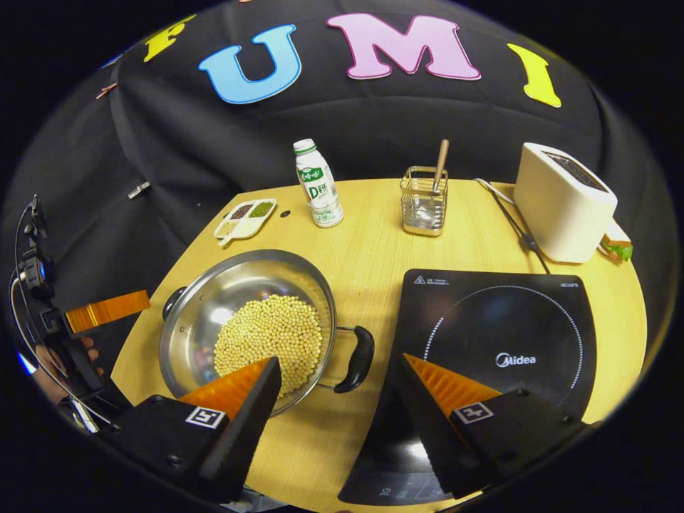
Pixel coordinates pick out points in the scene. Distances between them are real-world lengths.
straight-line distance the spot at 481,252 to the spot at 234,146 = 0.75 m
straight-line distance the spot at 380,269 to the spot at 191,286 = 0.30 m
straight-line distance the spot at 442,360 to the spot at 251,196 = 0.72 m
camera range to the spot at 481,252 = 0.34 m
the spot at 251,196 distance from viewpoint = 0.69 m
